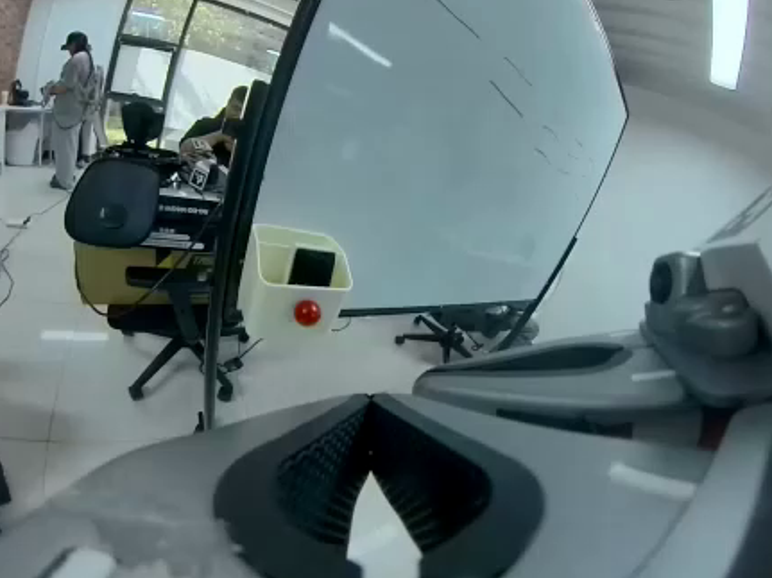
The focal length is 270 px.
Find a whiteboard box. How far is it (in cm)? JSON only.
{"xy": [267, 299], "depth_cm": 29.5}
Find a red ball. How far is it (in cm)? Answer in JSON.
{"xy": [307, 312], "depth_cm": 31.1}
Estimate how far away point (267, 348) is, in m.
1.36
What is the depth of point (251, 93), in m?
0.26
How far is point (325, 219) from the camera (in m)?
0.39
